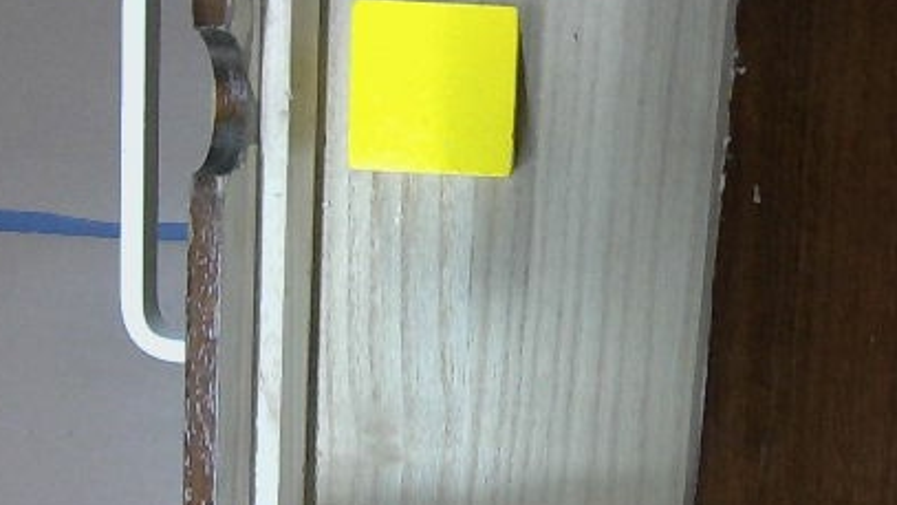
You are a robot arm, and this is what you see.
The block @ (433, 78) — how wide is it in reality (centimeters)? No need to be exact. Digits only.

5

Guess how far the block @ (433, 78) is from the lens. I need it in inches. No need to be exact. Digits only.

12

